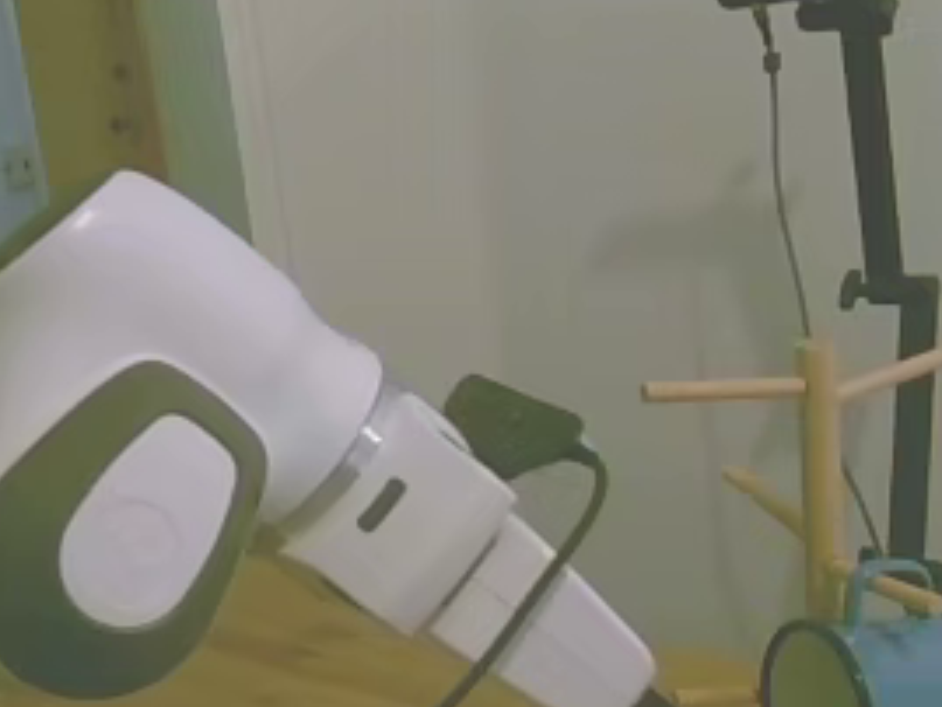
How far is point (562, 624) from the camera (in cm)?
46.4
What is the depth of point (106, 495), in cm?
42.3
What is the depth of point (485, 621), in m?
0.46
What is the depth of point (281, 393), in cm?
48.0
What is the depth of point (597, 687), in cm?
47.0
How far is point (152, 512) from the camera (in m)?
0.43
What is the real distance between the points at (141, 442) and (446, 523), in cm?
10.5
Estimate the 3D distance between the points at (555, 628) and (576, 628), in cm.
0.8
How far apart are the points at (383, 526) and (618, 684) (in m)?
0.10
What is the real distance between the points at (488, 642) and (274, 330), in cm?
12.9
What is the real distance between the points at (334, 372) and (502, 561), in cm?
9.0
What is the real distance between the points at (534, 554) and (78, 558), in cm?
15.1
